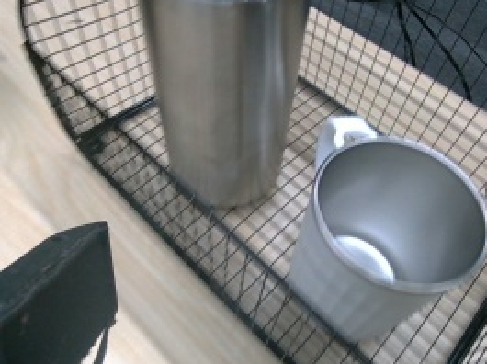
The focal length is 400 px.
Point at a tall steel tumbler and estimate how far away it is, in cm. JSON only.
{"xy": [226, 89], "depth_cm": 20.2}
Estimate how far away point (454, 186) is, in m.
0.209
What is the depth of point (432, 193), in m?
0.222
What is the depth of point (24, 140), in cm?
32.8
